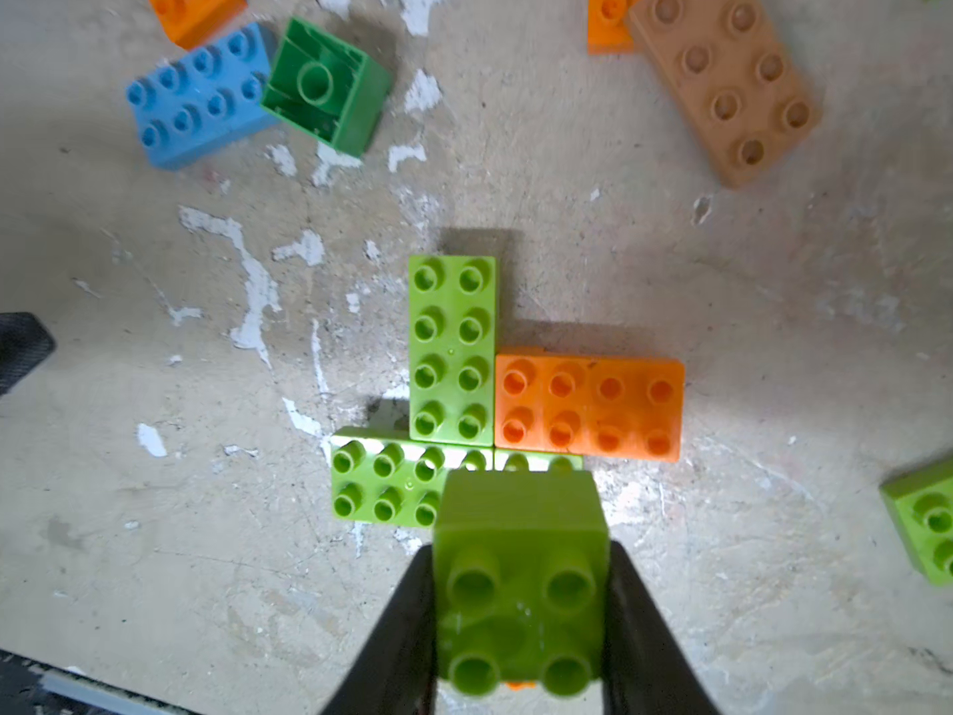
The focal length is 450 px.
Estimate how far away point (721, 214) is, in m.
0.159
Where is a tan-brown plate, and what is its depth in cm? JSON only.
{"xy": [724, 61], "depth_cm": 13.9}
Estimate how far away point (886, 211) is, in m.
0.151
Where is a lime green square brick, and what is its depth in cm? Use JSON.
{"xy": [520, 595], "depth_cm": 7.9}
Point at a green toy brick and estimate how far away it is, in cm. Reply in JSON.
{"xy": [451, 350], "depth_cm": 16.0}
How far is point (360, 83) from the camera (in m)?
0.153
